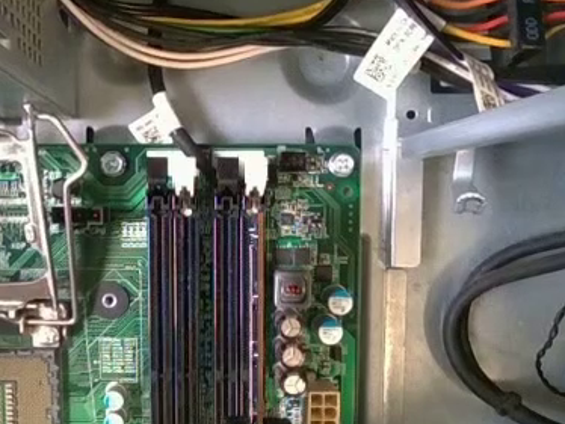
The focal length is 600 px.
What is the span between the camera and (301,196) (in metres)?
0.19

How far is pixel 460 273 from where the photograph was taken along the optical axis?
21.5cm

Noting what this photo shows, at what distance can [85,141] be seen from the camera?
19.4 cm

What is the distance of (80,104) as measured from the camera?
0.19 meters

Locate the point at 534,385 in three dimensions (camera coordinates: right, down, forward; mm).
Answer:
(89, 62, 218)

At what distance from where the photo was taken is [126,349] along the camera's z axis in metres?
0.19

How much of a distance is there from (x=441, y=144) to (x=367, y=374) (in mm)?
86

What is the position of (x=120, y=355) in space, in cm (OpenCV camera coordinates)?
(-5.2, 4.6, 18.7)

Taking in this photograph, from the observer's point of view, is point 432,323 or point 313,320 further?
point 432,323

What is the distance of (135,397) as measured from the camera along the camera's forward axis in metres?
0.19

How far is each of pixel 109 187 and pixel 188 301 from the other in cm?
4.4

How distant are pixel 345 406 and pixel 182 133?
10.4 centimetres

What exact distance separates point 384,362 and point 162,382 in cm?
7.8

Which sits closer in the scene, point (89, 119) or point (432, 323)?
point (89, 119)

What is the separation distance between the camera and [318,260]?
19.4cm

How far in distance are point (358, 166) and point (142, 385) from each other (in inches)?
3.91

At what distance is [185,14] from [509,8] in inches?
3.68

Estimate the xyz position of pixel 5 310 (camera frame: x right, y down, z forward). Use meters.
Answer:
(-0.086, 0.030, 0.176)

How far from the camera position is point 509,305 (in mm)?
219

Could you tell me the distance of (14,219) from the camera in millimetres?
181

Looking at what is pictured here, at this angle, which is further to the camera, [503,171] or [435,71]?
[503,171]
